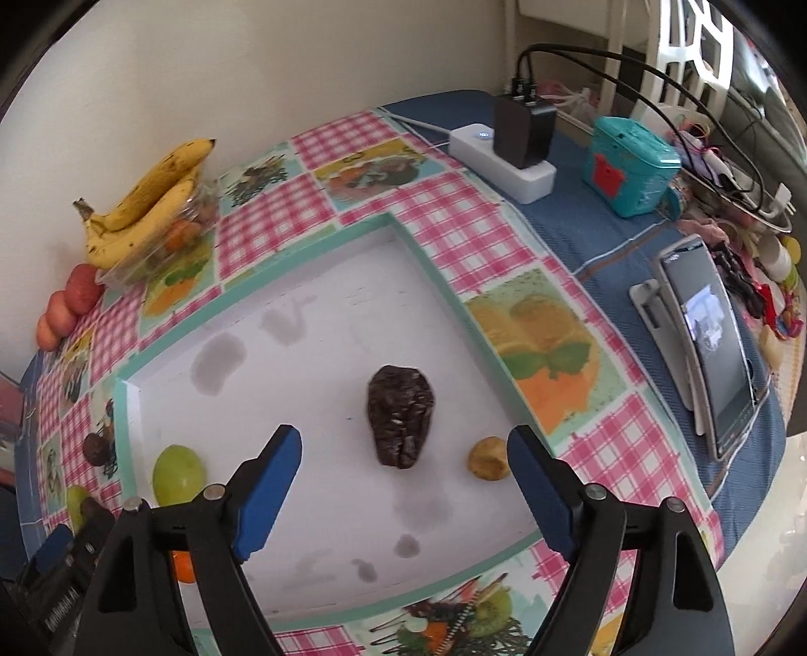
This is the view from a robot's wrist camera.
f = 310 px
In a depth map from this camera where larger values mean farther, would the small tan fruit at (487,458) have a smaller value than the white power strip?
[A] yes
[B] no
[A]
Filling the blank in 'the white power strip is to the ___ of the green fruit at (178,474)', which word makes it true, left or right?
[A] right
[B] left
[A]
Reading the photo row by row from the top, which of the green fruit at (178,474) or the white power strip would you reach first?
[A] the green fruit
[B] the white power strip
[B]
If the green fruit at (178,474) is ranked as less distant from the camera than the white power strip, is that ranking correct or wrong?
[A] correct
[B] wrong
[A]
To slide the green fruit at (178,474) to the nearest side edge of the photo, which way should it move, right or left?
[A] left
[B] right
[A]
